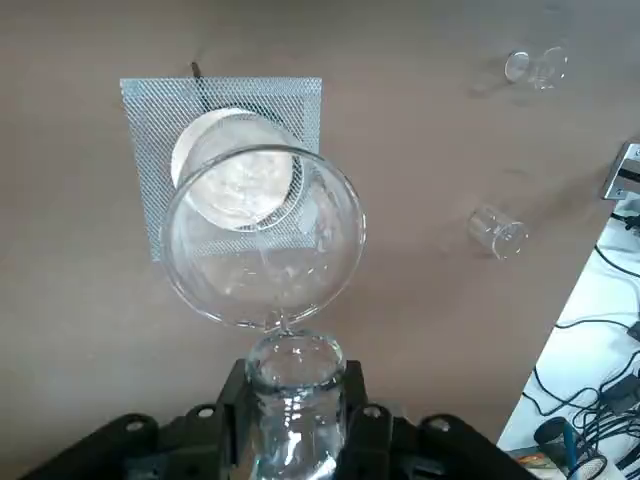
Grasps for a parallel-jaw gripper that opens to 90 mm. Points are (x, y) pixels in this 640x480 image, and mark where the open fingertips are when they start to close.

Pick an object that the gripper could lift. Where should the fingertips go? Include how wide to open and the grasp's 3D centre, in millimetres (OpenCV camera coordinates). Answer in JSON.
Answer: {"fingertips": [[501, 260], [503, 205]], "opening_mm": 89, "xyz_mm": [249, -11, 531]}

